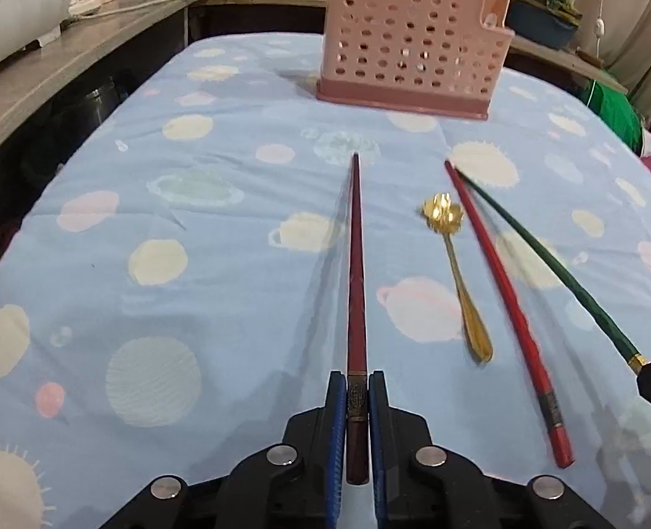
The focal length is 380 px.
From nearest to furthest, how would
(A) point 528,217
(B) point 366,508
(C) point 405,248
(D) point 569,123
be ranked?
1. (B) point 366,508
2. (C) point 405,248
3. (A) point 528,217
4. (D) point 569,123

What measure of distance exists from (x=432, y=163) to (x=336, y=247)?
0.419 feet

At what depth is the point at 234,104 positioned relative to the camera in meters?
0.331

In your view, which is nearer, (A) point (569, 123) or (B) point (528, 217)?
(B) point (528, 217)

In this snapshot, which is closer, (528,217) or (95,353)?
(95,353)

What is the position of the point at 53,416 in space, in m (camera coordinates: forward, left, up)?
(0.132, 0.128, -0.067)

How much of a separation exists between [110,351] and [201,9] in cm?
85.9

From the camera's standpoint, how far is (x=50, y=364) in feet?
0.488

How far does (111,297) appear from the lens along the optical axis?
0.589ft

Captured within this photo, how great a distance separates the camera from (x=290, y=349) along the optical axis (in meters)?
0.170

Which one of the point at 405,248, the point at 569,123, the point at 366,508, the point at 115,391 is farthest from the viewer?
the point at 569,123

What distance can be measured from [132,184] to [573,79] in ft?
3.690

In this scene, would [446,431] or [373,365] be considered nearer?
[446,431]

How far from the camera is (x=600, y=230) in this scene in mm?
256

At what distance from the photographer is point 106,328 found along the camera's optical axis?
0.167 m

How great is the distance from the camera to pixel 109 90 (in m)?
0.532

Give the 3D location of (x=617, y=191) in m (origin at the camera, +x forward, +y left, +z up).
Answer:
(0.306, -0.303, 0.082)

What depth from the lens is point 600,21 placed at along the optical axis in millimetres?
729

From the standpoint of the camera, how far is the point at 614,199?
29.4 centimetres

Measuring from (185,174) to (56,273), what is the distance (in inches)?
4.48

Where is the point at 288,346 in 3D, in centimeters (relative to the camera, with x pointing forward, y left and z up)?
(17.2, 1.7, -3.8)

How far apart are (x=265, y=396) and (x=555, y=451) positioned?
0.137 m

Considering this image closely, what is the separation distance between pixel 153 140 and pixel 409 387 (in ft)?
0.884
